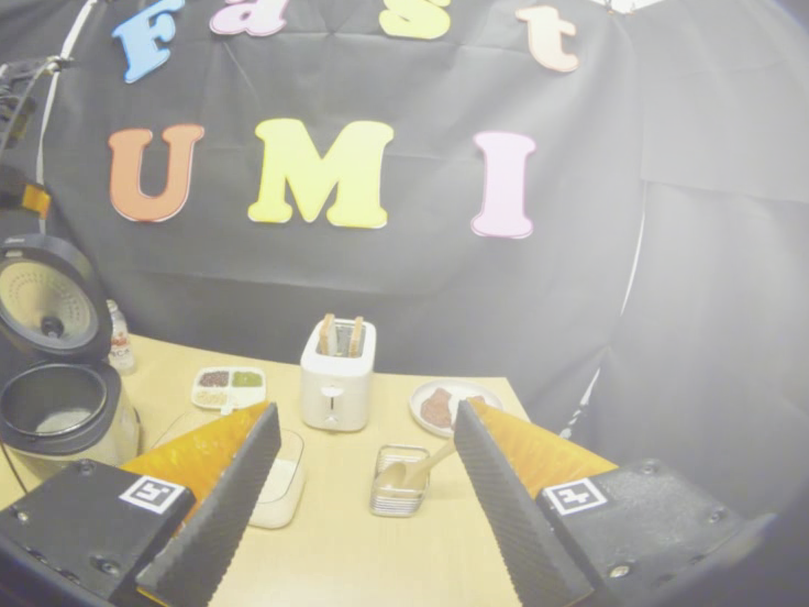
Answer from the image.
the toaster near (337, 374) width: 0.12m
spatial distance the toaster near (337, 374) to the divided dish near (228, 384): 0.31m
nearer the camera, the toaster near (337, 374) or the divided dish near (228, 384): the toaster
